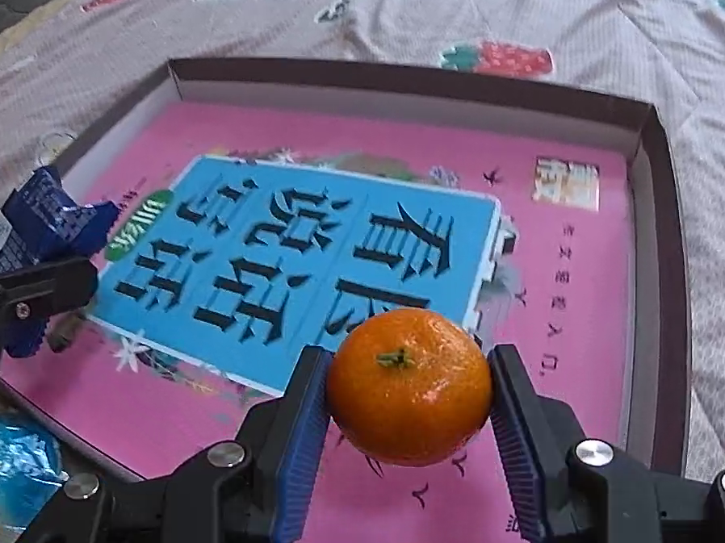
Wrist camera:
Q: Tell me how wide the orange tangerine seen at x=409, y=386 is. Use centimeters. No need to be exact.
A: 4 centimeters
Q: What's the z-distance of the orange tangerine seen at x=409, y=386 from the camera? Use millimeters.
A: 98 millimeters
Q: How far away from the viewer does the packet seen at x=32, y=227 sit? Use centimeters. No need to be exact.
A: 14 centimeters
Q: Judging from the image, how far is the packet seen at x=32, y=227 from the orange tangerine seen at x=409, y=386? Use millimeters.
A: 150 millimeters
